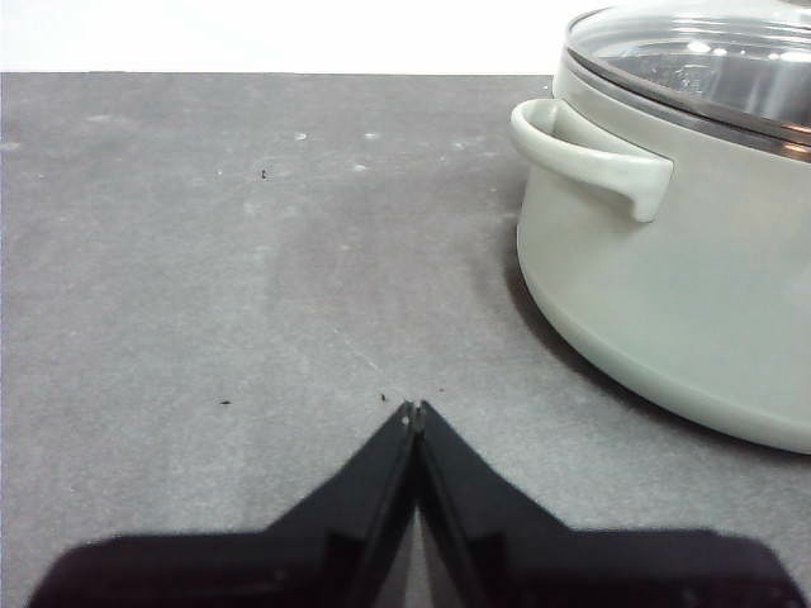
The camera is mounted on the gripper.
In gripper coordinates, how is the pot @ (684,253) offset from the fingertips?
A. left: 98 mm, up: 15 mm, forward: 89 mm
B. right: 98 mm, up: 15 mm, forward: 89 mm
B
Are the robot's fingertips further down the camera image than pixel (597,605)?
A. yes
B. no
B
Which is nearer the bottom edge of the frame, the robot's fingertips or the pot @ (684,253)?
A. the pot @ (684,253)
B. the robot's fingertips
B
